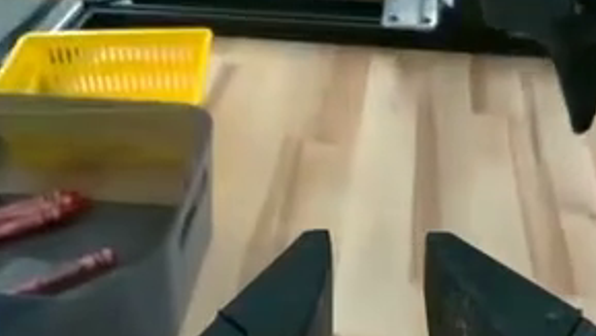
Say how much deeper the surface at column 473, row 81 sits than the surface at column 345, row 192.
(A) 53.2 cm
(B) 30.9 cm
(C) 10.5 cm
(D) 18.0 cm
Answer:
(C) 10.5 cm
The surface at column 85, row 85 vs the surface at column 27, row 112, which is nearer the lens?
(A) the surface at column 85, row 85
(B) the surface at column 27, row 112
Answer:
(B) the surface at column 27, row 112
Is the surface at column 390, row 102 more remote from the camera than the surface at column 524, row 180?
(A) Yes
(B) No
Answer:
(A) Yes
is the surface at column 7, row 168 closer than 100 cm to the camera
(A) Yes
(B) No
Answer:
(A) Yes
